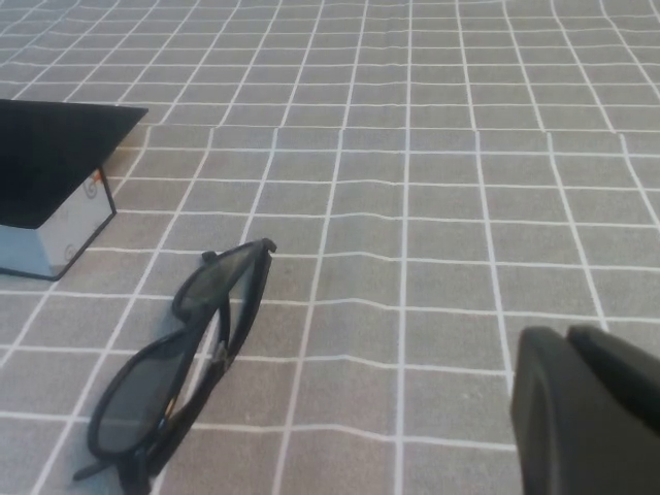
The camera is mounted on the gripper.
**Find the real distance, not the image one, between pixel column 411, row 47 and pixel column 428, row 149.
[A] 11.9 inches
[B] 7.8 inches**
[B] 7.8 inches

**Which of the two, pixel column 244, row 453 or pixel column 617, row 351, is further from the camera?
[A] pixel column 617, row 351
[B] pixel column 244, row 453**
[B] pixel column 244, row 453

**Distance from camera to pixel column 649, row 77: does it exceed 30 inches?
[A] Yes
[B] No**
[B] No

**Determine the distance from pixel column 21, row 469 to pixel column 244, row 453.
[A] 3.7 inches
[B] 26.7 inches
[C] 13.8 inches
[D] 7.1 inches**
[A] 3.7 inches

